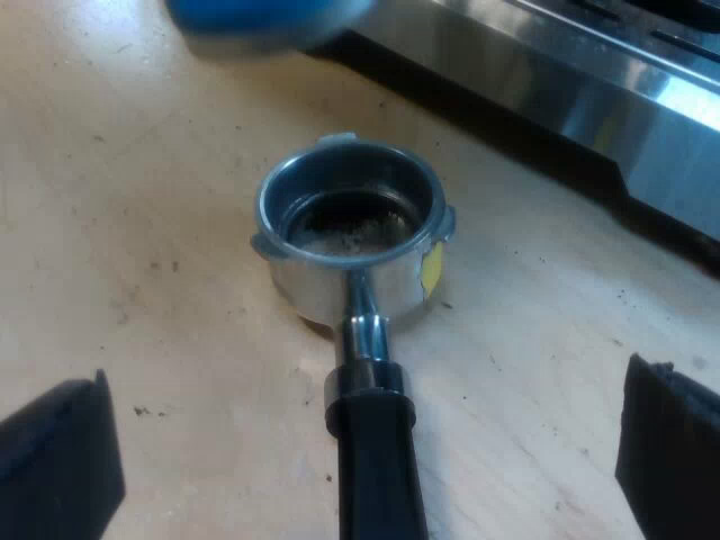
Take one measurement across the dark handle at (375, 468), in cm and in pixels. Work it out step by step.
Physical size ≈ 2.0 cm
Edges: (339, 473), (415, 464)
Apparent size = sqrt((415 - 339)^2 + (473 - 464)^2) = 77 px
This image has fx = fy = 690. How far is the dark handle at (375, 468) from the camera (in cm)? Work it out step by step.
Depth = focal length * physical size / apparent size = 690 * 2.0 / 77 = 17.9 cm
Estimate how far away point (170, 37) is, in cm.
33.0
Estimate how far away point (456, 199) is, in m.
0.271
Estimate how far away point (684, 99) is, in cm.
22.8
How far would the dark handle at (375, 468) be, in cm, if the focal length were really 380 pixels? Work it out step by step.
Depth = focal length * physical size / apparent size = 380 * 2.0 / 77 = 9.9 cm
